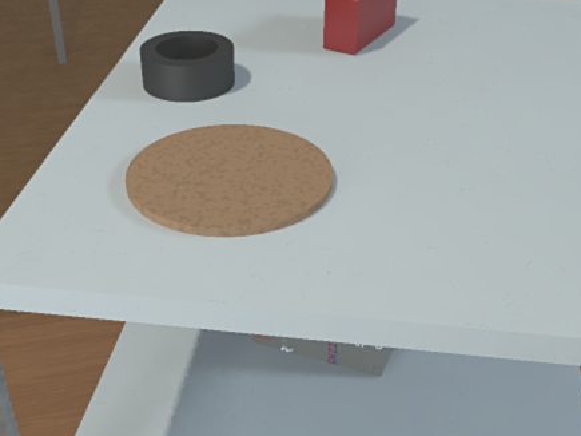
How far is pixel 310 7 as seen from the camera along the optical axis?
0.539m

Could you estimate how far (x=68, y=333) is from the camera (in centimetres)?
75.0

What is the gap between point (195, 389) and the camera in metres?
0.464

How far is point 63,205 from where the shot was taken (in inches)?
13.35

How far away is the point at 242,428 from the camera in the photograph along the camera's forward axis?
0.440m

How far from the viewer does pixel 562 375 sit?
1.572 feet

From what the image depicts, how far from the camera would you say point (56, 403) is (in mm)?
677

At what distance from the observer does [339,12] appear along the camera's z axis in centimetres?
46.4

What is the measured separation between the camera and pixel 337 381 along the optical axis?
0.471m
